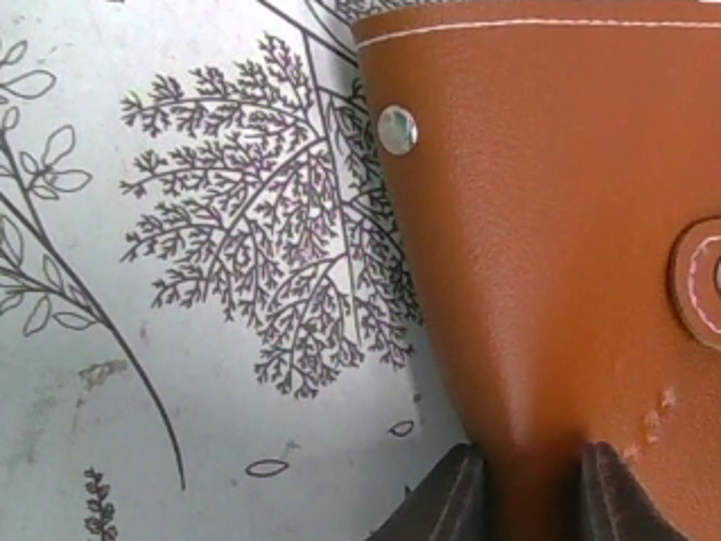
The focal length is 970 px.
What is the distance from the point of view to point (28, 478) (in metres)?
0.125

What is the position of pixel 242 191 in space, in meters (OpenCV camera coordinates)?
(-0.015, -0.011, 0.139)

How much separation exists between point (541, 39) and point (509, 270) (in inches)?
1.35

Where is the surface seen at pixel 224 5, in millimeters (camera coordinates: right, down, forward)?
(-17, -35, 140)

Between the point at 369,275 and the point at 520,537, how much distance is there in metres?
0.045

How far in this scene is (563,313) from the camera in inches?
5.57

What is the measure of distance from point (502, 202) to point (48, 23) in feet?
0.202

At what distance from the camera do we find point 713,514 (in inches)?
6.05

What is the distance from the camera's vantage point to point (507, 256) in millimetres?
138

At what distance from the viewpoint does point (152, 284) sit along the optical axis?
133mm

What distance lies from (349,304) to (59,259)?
0.127 ft

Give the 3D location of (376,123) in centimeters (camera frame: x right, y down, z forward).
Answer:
(0.3, -2.1, 14.2)

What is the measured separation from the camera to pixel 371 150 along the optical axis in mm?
147

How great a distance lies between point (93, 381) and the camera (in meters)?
0.129

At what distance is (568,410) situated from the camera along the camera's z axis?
0.141m

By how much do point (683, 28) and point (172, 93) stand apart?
3.11 inches

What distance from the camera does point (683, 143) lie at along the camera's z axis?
5.98 inches
